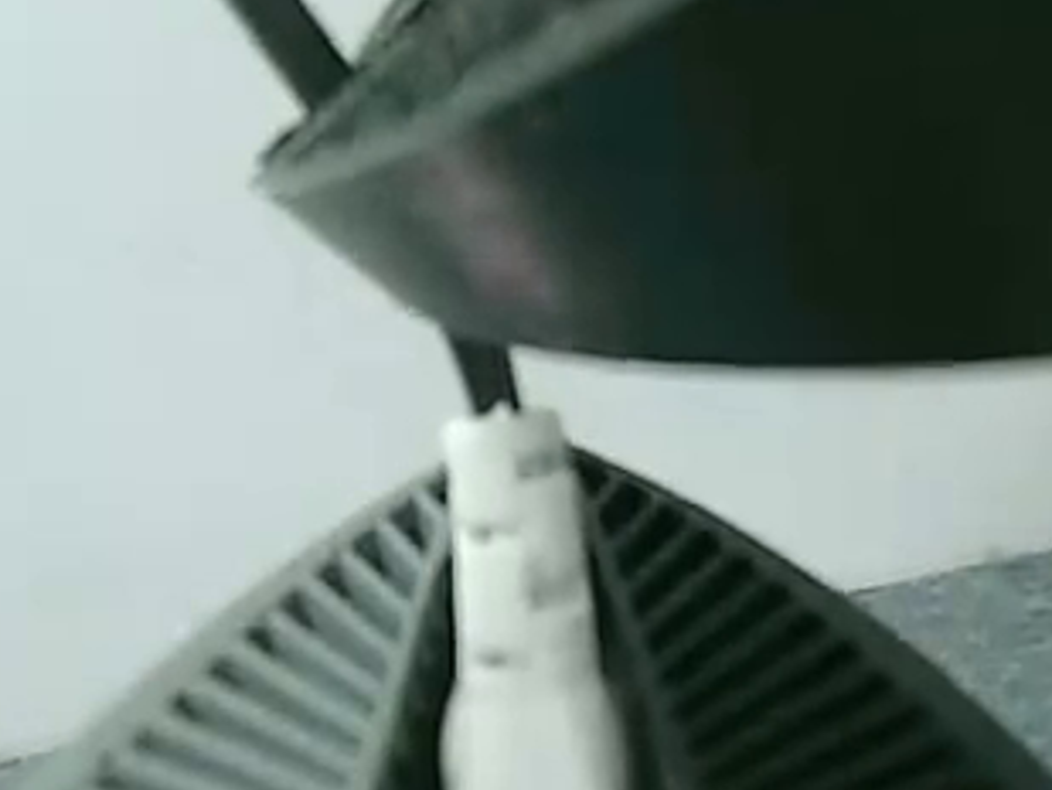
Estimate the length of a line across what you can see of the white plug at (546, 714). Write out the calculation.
Actual size ≈ 1.1 cm
Edges: (444, 724), (613, 709)
Size in pixels = √((613 − 444)² + (724 − 709)²) = 170 px
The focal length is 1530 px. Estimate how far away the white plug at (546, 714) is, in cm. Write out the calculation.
Distance = focal length × actual size ÷ size in pixels = 1530 × 1.1 ÷ 170 = 9.9 cm
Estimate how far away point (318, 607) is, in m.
0.101
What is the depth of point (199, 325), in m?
0.538
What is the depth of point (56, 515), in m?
0.556
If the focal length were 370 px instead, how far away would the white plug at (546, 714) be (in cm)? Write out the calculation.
Distance = focal length × actual size ÷ size in pixels = 370 × 1.1 ÷ 170 = 2.4 cm
